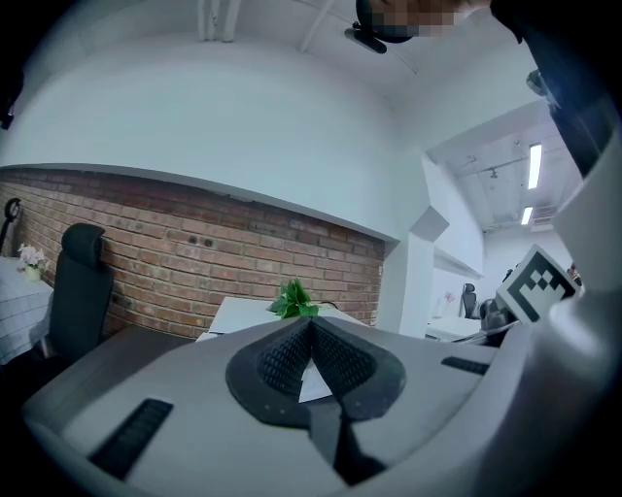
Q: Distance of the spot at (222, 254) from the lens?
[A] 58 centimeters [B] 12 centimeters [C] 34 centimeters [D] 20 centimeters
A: [A]
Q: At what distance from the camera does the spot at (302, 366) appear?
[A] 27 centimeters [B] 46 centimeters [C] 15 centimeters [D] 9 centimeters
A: [D]
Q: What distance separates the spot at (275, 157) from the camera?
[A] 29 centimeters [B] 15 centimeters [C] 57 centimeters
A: [C]
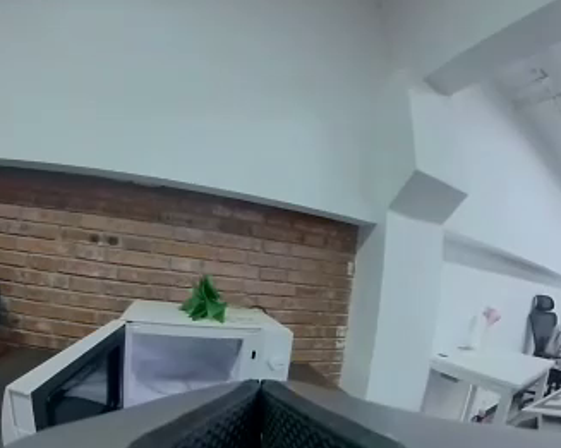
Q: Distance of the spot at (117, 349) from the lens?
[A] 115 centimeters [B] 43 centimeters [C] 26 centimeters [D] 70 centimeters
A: [B]
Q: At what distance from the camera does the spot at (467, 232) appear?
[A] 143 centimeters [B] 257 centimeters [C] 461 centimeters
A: [A]
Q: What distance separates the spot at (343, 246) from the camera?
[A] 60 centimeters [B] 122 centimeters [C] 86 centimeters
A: [B]
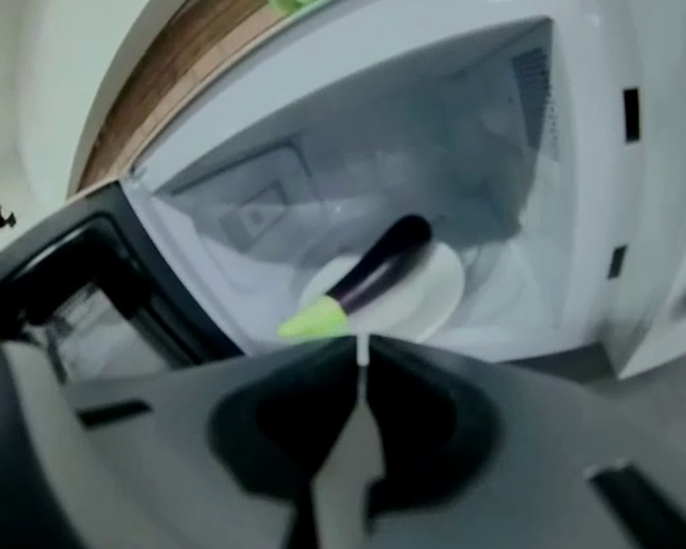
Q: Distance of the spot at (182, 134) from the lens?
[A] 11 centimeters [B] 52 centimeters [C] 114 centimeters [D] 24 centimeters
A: [A]
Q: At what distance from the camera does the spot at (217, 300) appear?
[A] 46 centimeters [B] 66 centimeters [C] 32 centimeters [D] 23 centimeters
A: [D]
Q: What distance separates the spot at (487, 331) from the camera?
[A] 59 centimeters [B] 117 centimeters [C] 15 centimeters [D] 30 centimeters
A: [C]
